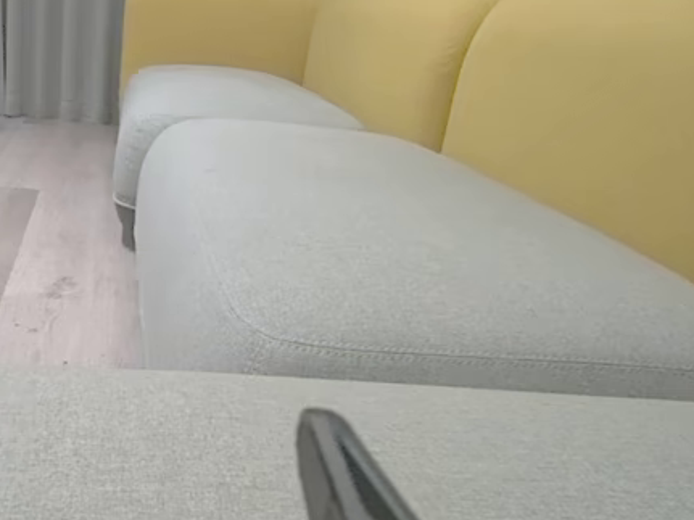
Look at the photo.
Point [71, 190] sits 2.32 metres from the camera.
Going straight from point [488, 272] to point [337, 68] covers 1.81 metres.
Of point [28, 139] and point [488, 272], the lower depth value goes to point [488, 272].
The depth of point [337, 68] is 2.49 metres.
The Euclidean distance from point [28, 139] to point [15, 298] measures 1.72 metres.
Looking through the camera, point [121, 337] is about 1.37 metres away.
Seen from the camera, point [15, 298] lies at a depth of 1.43 metres.
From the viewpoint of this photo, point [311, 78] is 2.75 metres away.
